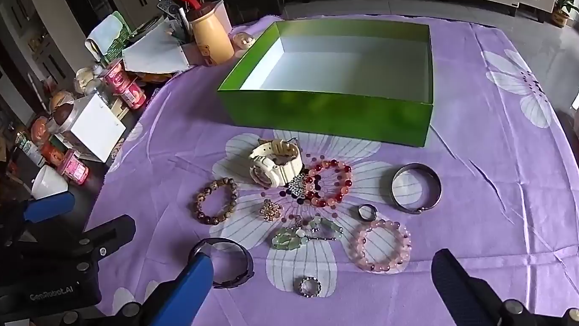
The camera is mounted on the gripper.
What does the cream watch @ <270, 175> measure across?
Approximately 5.9 cm.
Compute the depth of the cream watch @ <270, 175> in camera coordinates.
Maybe 28.4 cm.
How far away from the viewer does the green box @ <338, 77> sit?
Depth: 40.1 cm.
